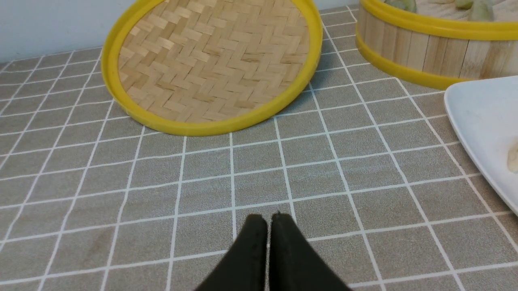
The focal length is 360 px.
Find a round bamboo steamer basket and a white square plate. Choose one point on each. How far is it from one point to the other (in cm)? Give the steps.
Round bamboo steamer basket: at (436, 51), depth ≈ 37.1 cm
White square plate: at (480, 101), depth ≈ 34.7 cm
Difference in the image plane ≈ 6.2 cm
Depth difference = 37.1 − 34.7 = 2.4 cm
Straight-line distance = √(difference in the image plane² + depth difference²) = √(6.2² + 2.4²) = 6.6 cm
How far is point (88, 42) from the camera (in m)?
0.585
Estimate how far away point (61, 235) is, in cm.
30.1
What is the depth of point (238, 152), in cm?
35.5
